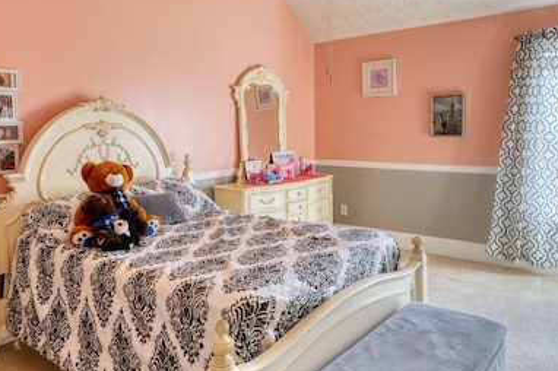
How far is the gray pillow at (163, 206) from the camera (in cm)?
294.5
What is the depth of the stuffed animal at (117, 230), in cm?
239.5
